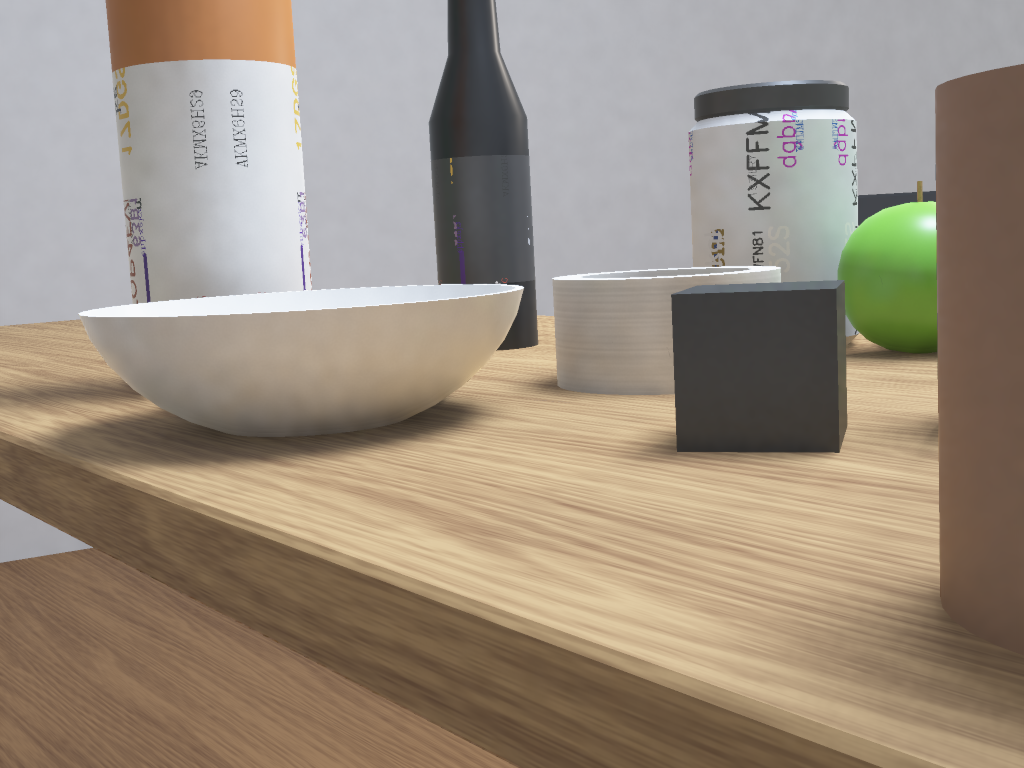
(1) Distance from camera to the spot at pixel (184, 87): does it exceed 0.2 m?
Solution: Yes
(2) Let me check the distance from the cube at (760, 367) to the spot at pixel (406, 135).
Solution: 3.550 m
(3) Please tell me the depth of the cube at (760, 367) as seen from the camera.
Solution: 0.366 m
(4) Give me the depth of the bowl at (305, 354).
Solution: 0.403 m
